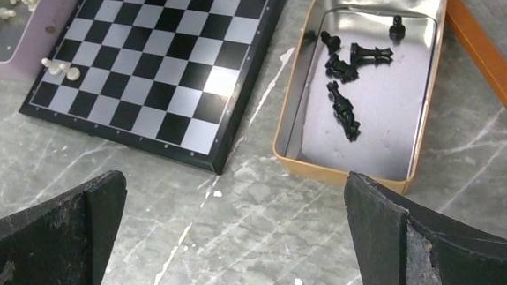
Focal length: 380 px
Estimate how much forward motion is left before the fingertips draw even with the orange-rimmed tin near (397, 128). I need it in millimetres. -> 151
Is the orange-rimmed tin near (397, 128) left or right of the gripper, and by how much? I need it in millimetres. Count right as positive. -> +143
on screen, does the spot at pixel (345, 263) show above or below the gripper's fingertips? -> below
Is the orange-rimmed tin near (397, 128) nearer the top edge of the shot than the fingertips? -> yes
